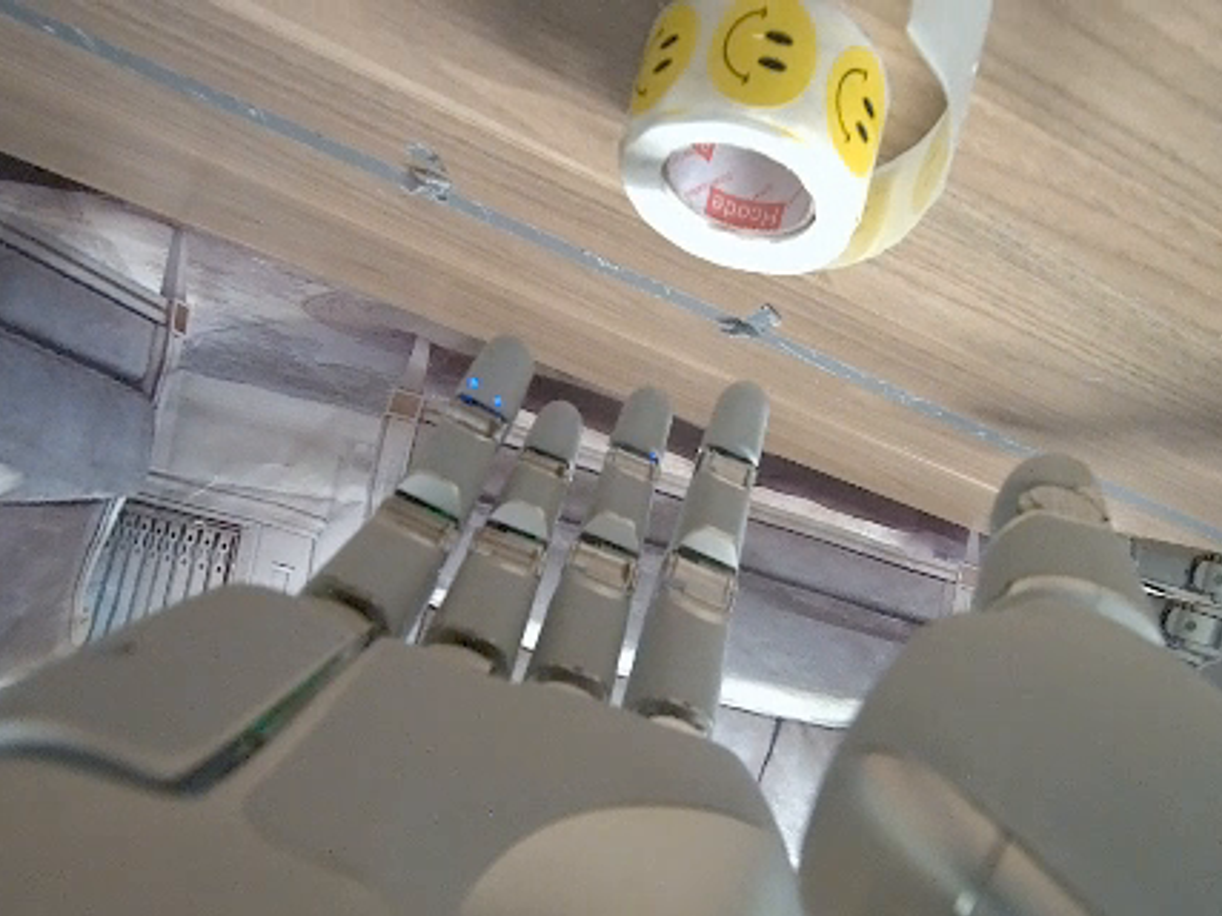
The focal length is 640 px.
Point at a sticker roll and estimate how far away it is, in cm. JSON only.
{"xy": [791, 130], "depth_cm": 14.0}
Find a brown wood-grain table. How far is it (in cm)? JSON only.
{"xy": [1206, 287], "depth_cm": 19.7}
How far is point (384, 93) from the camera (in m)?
0.234
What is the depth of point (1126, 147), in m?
0.156
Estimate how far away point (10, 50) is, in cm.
29.6
